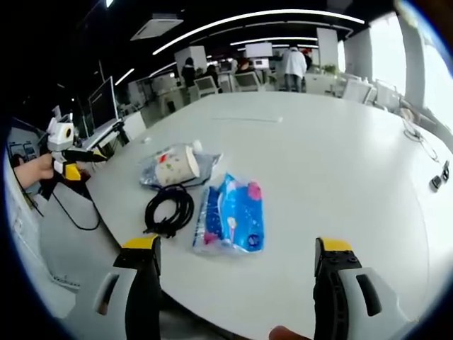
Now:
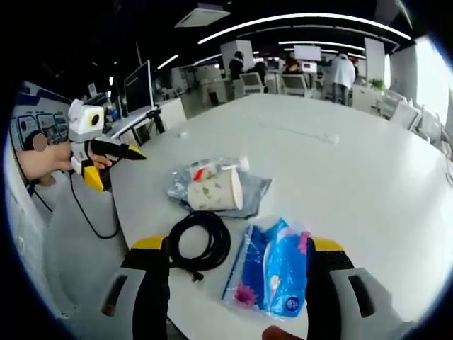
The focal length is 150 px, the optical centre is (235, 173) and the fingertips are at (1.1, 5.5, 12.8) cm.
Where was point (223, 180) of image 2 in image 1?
[180, 155]
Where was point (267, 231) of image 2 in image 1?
[219, 188]
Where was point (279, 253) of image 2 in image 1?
[232, 201]
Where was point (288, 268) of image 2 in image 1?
[243, 212]
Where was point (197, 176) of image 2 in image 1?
[161, 159]
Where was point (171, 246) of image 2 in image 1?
[147, 218]
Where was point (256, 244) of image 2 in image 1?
[213, 200]
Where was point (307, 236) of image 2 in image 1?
[254, 186]
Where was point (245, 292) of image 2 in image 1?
[210, 238]
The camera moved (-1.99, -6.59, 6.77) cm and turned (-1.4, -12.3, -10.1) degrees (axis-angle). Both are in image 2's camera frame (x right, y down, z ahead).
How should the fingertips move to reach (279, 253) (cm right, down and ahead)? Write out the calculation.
Same point in image 1: (232, 201)
Lens distortion: too large to triangulate
Depth ≈ 17.3 cm
Right of the camera ≈ 6.0 cm
Down from the camera ≈ 10.8 cm
Offset = (right, down, depth) − fingertips = (6.0, 10.8, 17.3) − (1.1, 5.5, 12.8) = (4.9, 5.3, 4.5) cm
If I closed now, would that point be between the fingertips? no
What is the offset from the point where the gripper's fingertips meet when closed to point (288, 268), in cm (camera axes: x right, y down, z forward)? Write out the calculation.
Same point in image 1: (243, 212)
Lens distortion: too large to triangulate
Depth ≈ 16.1 cm
Right of the camera ≈ 7.1 cm
Down from the camera ≈ 12.6 cm
Offset = (right, down, depth) − fingertips = (7.1, 12.6, 16.1) − (1.1, 5.5, 12.8) = (6.0, 7.1, 3.3) cm
If I closed now, would that point be between the fingertips? no
